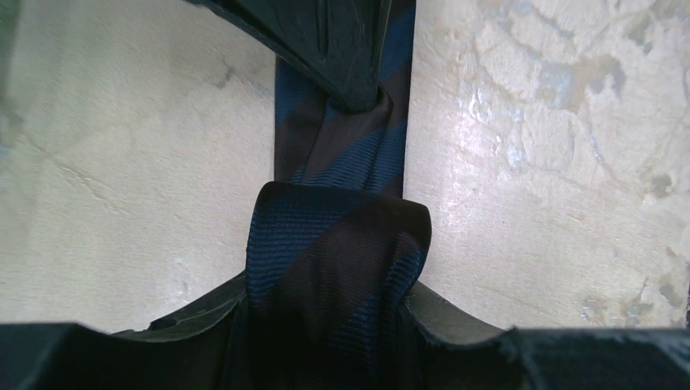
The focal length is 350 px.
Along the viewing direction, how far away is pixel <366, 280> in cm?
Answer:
approximately 9.1 cm
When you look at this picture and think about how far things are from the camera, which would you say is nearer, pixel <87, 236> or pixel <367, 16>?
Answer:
pixel <367, 16>
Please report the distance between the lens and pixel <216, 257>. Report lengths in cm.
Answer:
approximately 17.1 cm
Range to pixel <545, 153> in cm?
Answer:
approximately 18.1 cm
